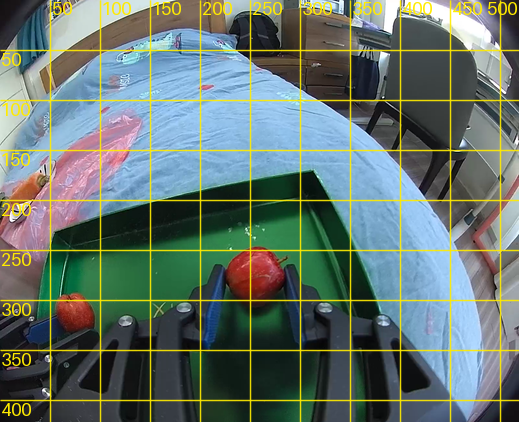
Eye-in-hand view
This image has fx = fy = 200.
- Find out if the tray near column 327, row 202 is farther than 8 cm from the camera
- Yes
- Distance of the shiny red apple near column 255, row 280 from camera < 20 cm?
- Yes
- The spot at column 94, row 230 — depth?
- 16.0 cm
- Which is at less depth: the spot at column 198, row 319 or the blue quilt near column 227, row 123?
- The spot at column 198, row 319
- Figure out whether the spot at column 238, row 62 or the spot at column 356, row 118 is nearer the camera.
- The spot at column 238, row 62
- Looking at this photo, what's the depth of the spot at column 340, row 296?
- 12.9 cm
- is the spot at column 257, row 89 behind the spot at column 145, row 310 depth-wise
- Yes
